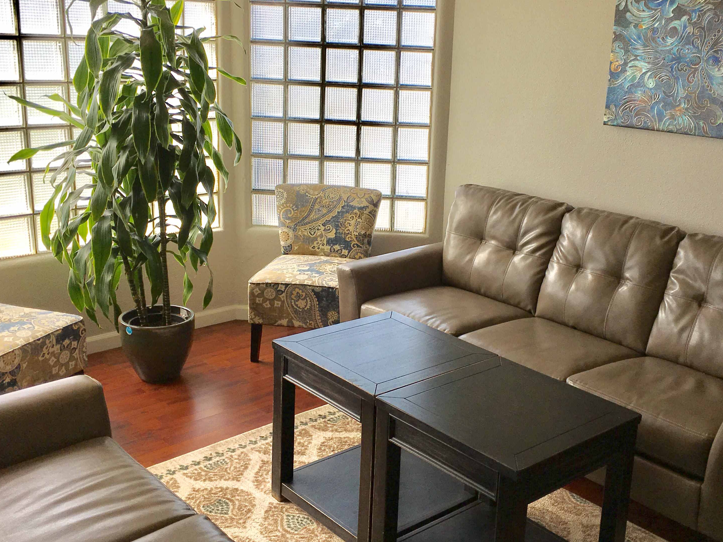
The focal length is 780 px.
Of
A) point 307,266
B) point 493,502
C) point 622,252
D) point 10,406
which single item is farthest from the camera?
point 307,266

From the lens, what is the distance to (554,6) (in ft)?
12.1

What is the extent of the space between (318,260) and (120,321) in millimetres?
1058

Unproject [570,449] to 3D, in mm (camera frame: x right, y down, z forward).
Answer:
(563, 479, 2101)

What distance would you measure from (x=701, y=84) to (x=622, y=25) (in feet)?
1.56

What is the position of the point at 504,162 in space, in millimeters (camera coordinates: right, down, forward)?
(751, -570, 4073)

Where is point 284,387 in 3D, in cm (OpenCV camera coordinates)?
(-26, 40, 273)

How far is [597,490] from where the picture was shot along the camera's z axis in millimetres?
2972

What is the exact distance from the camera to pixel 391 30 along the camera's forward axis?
4.25 metres

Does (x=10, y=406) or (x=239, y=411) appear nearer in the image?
(x=10, y=406)

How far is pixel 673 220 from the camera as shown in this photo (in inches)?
133

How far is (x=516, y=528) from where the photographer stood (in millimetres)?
2008

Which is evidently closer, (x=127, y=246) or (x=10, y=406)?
(x=10, y=406)

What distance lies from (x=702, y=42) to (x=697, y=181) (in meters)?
0.57

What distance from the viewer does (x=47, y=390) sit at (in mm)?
2306

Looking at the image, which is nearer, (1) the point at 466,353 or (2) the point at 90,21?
(1) the point at 466,353

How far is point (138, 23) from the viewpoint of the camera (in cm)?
328

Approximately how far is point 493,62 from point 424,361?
2.03 metres

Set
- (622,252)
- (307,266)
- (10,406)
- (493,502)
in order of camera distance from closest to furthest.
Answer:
(10,406), (493,502), (622,252), (307,266)

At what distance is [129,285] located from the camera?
3.91 meters

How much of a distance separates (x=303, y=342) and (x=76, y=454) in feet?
2.69

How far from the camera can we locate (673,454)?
8.28 feet

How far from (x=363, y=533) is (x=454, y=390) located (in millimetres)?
528
